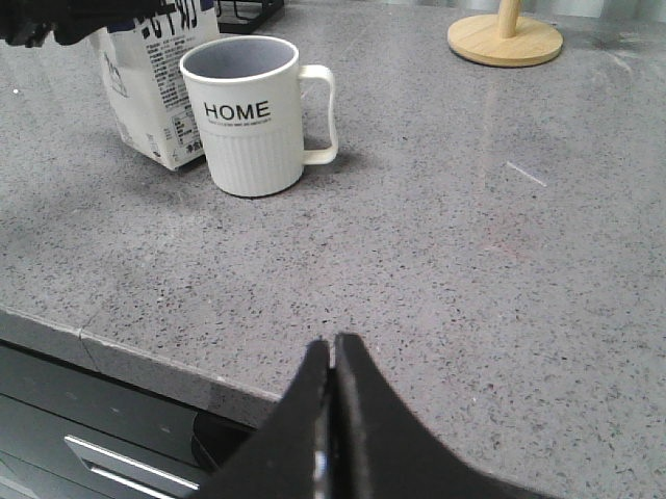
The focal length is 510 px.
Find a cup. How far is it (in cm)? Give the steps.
Position in the image: (236, 62)
Endpoints: (246, 36), (289, 185)
Apparent size = sqrt((289 - 246)**2 + (185 - 36)**2) = 155 px
True size ~ 11.6 cm
Depth = focal length * true size / apparent size = 510 * 11.6 / 155 = 38.2 cm
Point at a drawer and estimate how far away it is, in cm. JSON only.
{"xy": [162, 475], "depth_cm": 45.4}
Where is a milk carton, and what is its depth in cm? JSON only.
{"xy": [139, 51], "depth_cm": 35.0}
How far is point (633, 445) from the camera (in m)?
0.24
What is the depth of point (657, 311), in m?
0.29
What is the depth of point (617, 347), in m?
0.28
